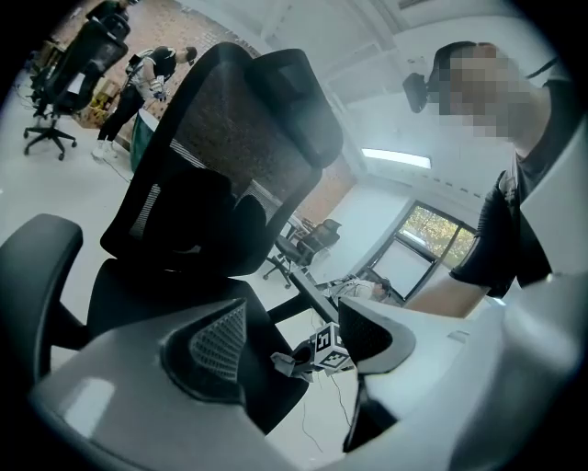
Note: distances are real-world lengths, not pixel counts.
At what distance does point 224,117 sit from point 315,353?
555 millimetres

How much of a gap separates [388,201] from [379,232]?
703mm

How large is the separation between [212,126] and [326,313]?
0.546m

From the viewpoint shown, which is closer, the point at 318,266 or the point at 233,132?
the point at 233,132

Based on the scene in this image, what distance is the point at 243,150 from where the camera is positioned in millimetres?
296

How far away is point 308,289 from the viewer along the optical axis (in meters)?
0.422

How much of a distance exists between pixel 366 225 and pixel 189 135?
9.434 feet

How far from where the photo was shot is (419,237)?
203.5 cm

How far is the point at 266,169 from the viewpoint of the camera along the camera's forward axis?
1.189 ft

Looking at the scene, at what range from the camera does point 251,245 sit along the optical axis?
0.447 meters

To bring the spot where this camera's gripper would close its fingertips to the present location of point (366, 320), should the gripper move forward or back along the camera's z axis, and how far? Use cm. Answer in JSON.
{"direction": "back", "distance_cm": 3.5}

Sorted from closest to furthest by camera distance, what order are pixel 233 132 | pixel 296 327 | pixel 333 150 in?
1. pixel 233 132
2. pixel 333 150
3. pixel 296 327

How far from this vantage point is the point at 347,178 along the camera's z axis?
3.099 metres

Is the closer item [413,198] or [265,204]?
[265,204]

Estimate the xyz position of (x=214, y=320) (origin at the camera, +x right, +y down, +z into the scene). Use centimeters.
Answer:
(-4.9, 5.2, 6.9)

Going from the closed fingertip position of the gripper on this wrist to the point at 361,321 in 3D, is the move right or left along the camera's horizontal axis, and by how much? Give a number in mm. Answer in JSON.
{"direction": "right", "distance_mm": 37}

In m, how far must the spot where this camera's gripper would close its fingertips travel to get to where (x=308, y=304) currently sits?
0.355

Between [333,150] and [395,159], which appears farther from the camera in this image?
[395,159]

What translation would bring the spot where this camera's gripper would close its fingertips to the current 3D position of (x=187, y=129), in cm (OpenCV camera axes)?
(-21.9, -25.9, 8.3)

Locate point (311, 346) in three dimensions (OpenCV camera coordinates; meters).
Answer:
(0.042, 0.288, 0.296)

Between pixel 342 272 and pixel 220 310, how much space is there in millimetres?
2667

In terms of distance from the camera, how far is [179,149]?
20.0 cm

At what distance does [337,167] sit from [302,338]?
10.313ft

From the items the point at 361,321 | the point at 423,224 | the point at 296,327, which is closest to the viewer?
the point at 361,321

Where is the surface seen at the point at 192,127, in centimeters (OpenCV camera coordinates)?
(-20.4, -21.1, 19.7)

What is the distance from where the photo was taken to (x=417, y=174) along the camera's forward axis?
1976mm

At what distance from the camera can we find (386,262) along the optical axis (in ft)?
7.471
